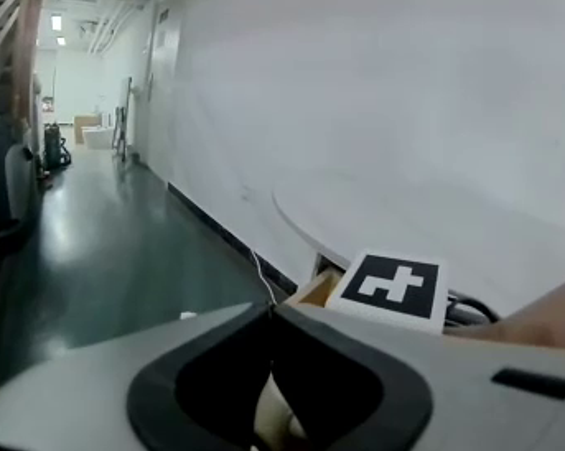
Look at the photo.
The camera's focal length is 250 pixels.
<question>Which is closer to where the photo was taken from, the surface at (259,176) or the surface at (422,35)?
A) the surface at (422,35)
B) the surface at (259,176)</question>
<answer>A</answer>
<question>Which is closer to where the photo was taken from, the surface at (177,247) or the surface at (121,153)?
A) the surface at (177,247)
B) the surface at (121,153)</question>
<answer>A</answer>
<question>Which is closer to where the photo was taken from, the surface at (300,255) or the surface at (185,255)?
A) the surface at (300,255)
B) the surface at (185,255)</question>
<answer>A</answer>
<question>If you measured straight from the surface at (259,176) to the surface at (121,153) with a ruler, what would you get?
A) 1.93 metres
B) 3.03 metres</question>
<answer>B</answer>
